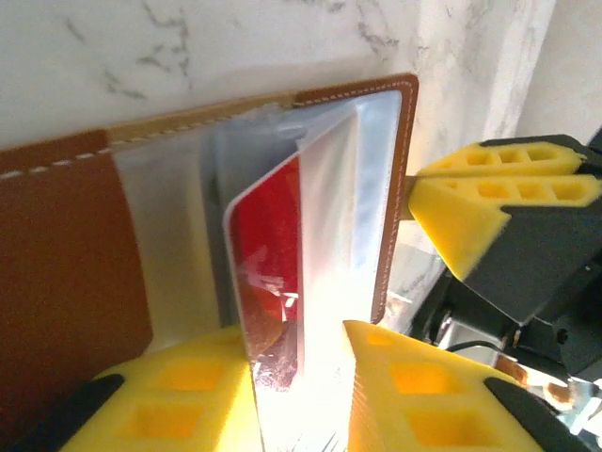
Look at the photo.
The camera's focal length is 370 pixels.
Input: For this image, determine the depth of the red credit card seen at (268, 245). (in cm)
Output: about 8.1 centimetres
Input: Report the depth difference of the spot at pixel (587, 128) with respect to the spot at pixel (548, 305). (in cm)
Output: about 38.7 centimetres
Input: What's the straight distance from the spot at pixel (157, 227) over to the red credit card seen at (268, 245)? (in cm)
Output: about 2.4 centimetres
